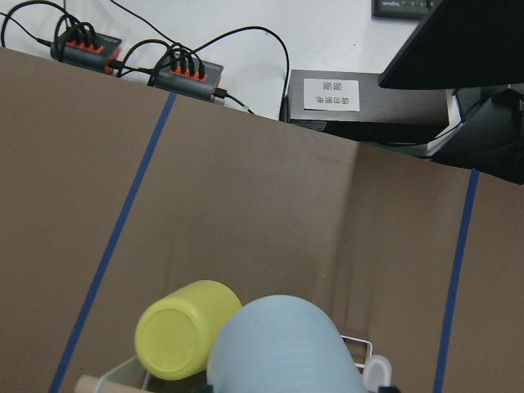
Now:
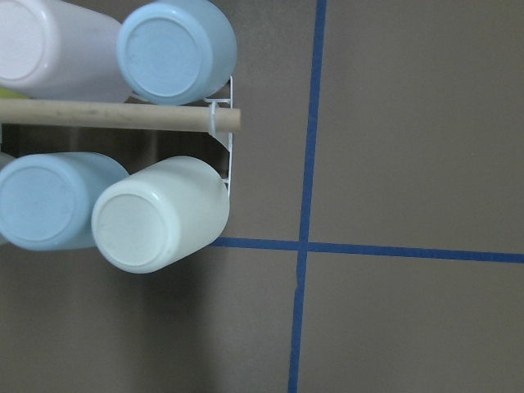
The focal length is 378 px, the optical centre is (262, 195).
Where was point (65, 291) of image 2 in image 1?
out of view
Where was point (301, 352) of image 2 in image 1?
out of view
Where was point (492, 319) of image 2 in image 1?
out of view
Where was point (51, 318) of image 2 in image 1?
out of view
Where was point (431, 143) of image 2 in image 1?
out of view
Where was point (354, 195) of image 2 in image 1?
out of view
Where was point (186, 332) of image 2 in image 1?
out of view
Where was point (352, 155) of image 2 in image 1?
out of view
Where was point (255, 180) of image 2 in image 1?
out of view
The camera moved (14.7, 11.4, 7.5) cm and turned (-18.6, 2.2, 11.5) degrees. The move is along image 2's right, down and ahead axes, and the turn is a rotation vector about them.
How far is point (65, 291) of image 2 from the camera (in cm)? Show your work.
Match in image 1: out of view, so can't triangulate
Depth by eye ≈ 38.2 cm
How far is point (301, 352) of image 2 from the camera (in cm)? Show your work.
Match in image 1: out of view, so can't triangulate
Depth by eye ≈ 39.8 cm
